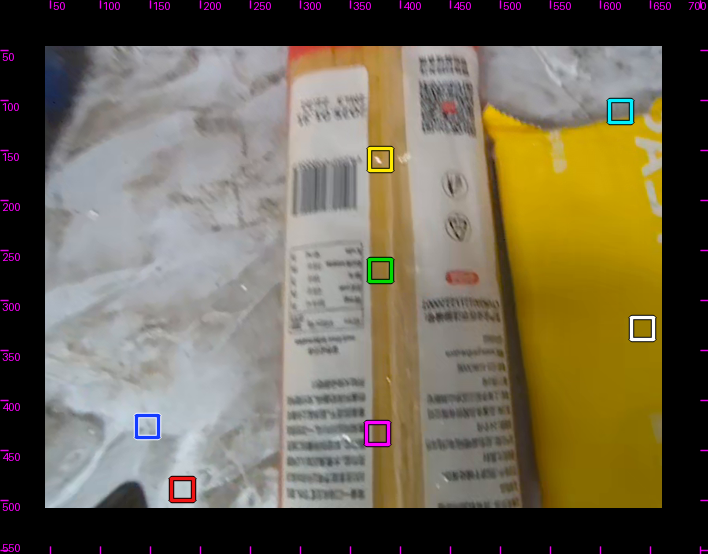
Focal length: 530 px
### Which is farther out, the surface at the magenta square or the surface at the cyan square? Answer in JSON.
{"answer": "surface at the cyan square"}

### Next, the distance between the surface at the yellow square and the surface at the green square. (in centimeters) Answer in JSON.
{"answer_cm": 4.0}

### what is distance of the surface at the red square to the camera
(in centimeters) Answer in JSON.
{"answer_cm": 21.5}

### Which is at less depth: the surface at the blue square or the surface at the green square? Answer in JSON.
{"answer": "surface at the green square"}

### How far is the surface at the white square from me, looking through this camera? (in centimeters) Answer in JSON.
{"answer_cm": 17.5}

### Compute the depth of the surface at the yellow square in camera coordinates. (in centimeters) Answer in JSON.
{"answer_cm": 19.8}

